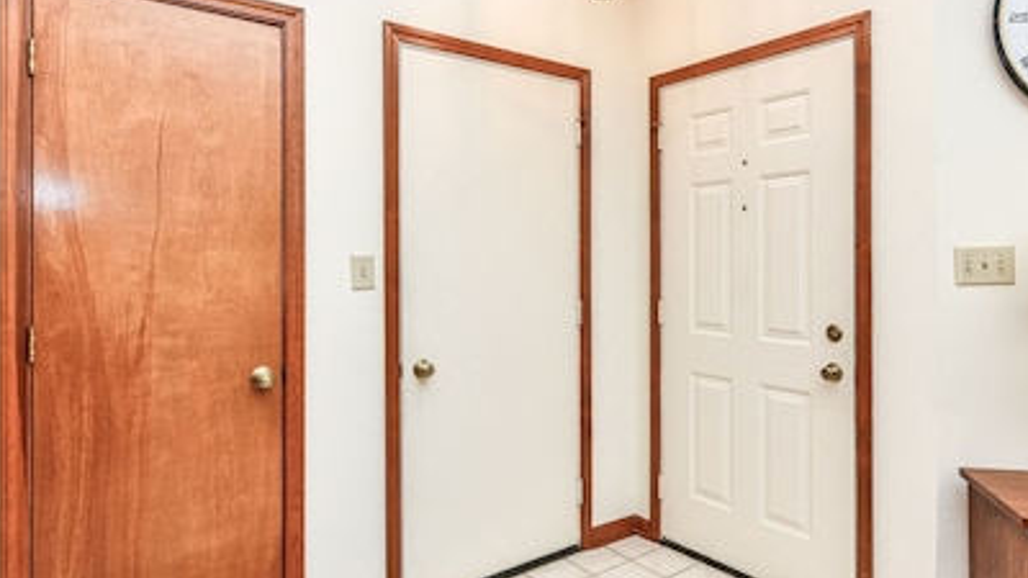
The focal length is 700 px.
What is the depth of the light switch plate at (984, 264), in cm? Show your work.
Edges: (953, 267), (1015, 265)
Physical size ≈ 18.0 cm
Size in pixels = sqrt((1015 - 953)^2 + (267 - 265)^2) = 62 px
Depth = focal length * physical size / size in pixels = 700 * 18.0 / 62 = 203.2 cm
